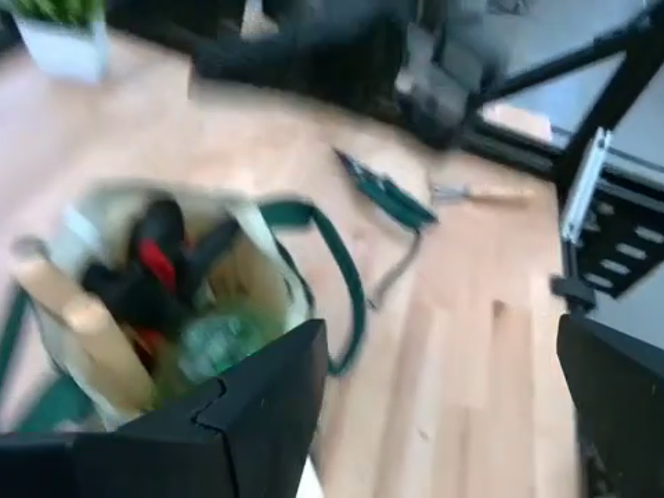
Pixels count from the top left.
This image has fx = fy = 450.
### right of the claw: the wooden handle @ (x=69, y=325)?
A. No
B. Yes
A

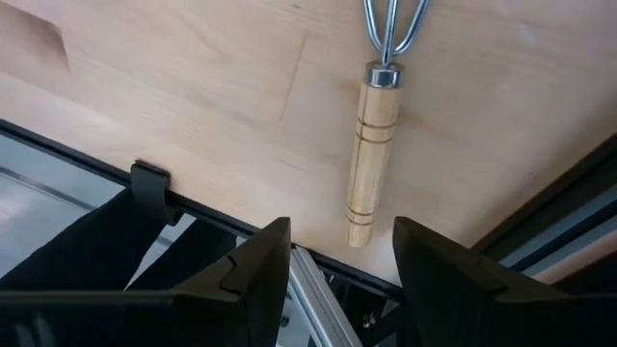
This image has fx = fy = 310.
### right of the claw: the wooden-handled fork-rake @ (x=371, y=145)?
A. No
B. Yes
B

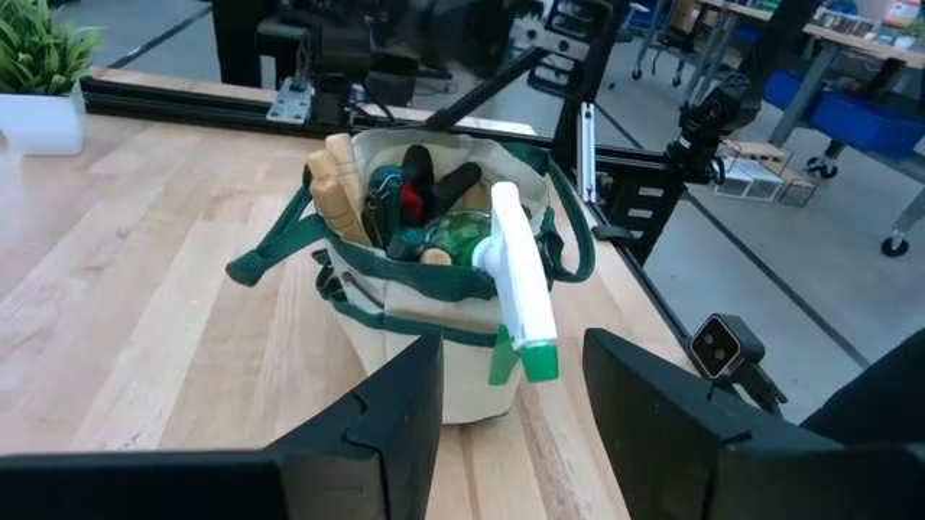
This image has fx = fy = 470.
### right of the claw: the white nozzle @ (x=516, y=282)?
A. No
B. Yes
B

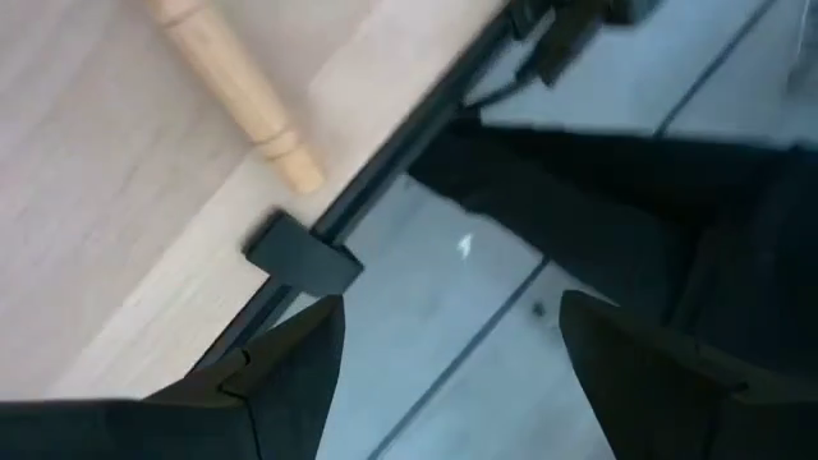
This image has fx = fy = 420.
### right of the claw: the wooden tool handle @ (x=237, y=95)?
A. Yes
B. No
B

